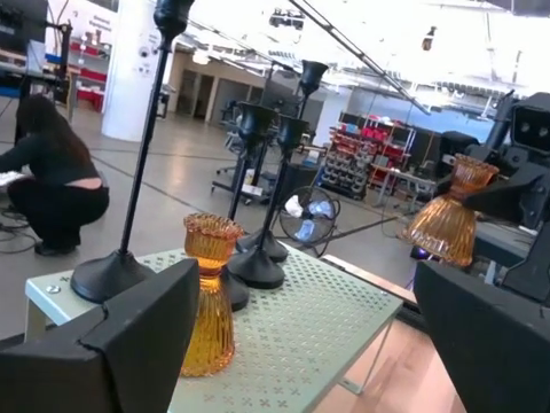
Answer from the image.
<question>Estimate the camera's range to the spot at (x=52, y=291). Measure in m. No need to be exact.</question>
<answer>0.27 meters</answer>
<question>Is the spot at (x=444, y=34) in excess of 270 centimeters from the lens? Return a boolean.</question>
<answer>True</answer>
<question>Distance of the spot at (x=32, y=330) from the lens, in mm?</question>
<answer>291 millimeters</answer>
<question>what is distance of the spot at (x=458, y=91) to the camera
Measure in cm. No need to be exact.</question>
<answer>491 centimeters</answer>
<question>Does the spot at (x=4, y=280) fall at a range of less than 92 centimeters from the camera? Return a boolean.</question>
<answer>False</answer>
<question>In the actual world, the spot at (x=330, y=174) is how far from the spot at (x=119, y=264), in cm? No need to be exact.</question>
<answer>517 centimeters</answer>
